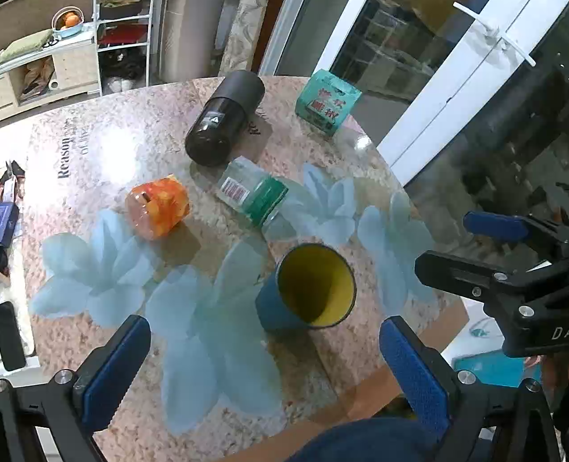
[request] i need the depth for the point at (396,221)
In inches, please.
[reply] Around 18.5 in.
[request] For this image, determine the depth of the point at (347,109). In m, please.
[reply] 0.445 m or so.
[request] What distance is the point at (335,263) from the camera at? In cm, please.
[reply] 25.6 cm, roughly.
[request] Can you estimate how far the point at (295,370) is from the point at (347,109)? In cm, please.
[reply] 42.0 cm or so.
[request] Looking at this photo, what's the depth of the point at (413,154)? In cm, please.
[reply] That's 80.8 cm.
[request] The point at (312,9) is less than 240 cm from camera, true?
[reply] yes
